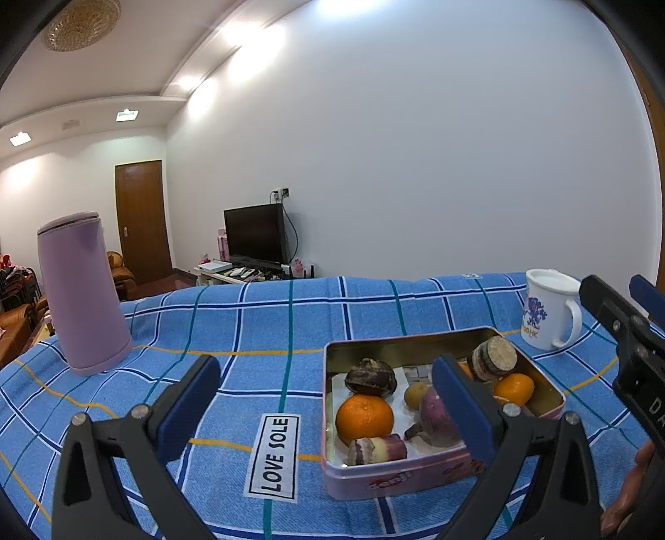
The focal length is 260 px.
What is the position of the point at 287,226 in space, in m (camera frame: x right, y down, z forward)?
(-0.281, -0.433, 1.855)

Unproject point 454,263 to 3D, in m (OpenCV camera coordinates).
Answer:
(0.666, -0.106, 1.192)

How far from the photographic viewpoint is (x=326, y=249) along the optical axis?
1.710 meters

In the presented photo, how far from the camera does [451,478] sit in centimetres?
12.4

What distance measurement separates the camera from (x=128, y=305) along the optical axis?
15.73 inches

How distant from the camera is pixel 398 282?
0.387 m

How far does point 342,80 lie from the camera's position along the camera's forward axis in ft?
4.116

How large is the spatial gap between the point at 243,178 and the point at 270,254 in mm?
853

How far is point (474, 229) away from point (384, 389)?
1179 mm

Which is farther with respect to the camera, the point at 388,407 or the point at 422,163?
the point at 422,163

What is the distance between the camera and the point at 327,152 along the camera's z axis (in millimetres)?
1499

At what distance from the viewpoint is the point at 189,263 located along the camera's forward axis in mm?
3382

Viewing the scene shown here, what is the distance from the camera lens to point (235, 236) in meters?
2.118

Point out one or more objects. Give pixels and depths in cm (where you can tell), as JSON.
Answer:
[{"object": "small yellowish fruit", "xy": [415, 394], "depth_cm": 20.3}, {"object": "tall lilac flask", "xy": [81, 290]}, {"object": "dark brown fruit", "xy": [371, 377], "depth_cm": 19.3}, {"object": "blue plaid cloth", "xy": [258, 332], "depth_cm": 34.9}, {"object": "smaller orange", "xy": [514, 389], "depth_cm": 16.9}, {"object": "large orange", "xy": [365, 418], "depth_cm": 17.0}]

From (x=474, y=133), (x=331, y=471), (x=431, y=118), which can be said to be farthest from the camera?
(x=431, y=118)

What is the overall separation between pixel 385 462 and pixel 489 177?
1.272 meters

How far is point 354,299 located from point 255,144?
6.767 ft

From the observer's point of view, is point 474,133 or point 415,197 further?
point 415,197
